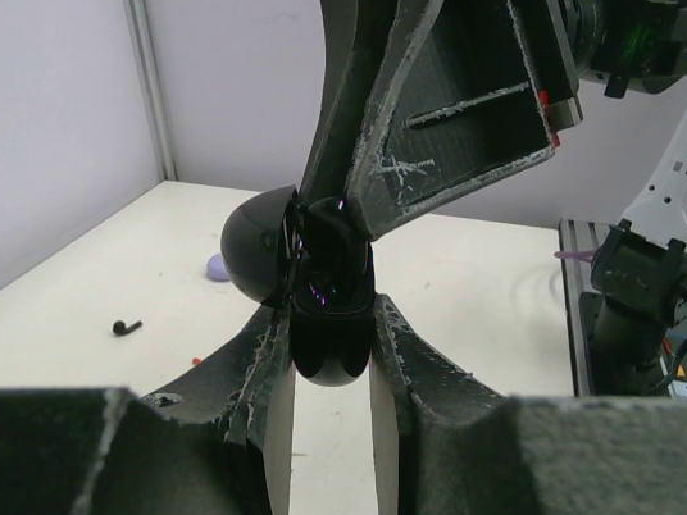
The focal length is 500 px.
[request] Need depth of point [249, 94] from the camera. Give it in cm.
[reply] 85.7cm
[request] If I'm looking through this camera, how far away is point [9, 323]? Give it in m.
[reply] 0.593m
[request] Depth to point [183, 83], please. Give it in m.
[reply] 0.884m
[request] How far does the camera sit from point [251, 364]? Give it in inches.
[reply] 3.6in
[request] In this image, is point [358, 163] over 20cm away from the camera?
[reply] nope
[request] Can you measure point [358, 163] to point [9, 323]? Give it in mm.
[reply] 627mm
